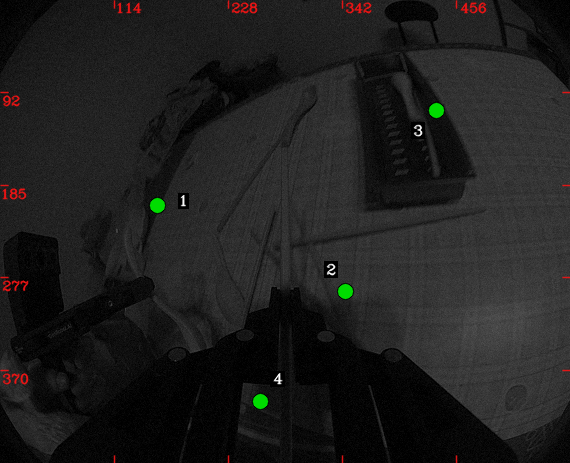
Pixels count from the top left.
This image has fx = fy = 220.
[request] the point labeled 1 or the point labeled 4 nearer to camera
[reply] The point labeled 4
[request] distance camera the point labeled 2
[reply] 7.4 in
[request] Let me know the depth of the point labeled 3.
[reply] 6.8 in
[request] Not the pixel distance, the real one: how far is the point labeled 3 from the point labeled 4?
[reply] 14.6 in
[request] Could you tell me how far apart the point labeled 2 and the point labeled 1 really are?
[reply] 22.4 in
